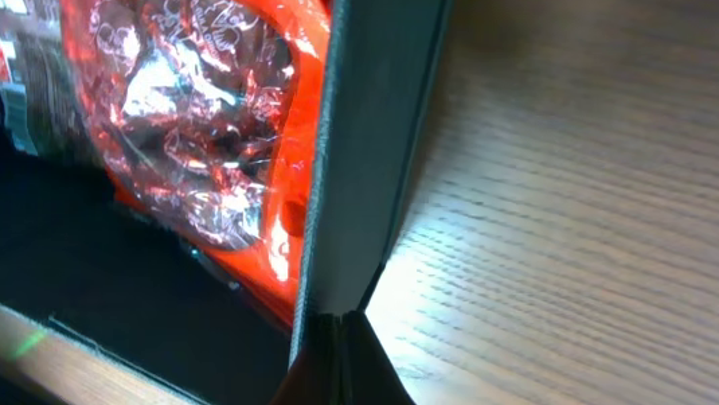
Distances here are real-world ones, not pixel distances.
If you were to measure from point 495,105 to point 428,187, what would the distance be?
3.5 centimetres

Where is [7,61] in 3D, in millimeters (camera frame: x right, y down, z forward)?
(-158, -63, 183)

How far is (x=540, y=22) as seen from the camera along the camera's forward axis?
0.119 m

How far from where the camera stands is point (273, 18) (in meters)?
0.119

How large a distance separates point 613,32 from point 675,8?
0.013 m

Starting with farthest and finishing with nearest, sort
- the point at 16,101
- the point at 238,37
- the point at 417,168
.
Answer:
the point at 16,101 > the point at 417,168 > the point at 238,37

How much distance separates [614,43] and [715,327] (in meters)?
0.095

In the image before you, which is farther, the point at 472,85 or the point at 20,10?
the point at 20,10

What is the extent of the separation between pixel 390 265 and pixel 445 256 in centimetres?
2.2

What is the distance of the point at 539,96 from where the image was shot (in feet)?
0.418

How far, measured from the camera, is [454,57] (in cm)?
13.0

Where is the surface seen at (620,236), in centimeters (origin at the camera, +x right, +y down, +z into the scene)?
(8.0, 1.0, 13.8)

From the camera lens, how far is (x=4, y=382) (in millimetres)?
346

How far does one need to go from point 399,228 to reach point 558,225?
5.3cm

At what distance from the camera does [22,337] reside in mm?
309

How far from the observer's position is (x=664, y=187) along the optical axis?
128 mm

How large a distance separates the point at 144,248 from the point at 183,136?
2.42 inches

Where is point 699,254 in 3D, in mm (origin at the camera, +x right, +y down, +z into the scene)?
(100, 15, 134)

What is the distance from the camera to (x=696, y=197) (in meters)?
0.127

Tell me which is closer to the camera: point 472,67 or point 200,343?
point 472,67

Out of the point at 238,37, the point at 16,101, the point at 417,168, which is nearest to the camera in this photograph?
the point at 238,37

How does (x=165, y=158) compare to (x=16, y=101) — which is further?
(x=16, y=101)

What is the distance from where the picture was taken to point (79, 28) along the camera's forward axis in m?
0.146
